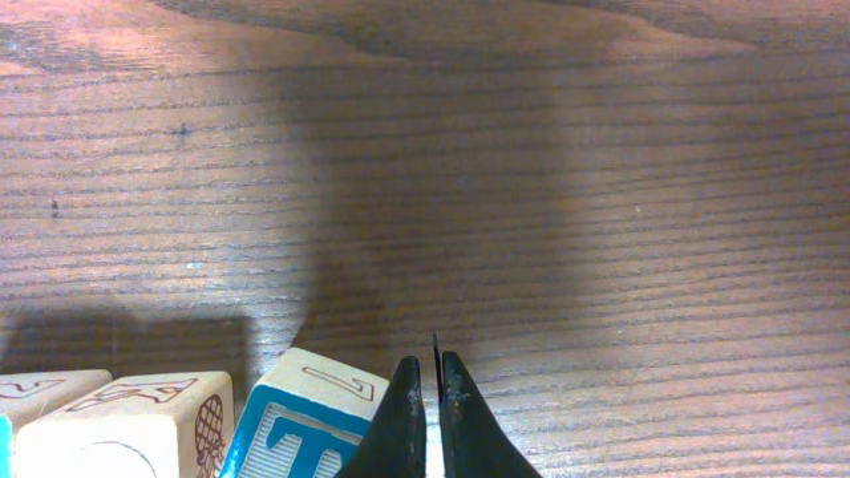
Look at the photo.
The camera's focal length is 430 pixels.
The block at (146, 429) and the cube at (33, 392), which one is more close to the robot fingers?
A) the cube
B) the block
B
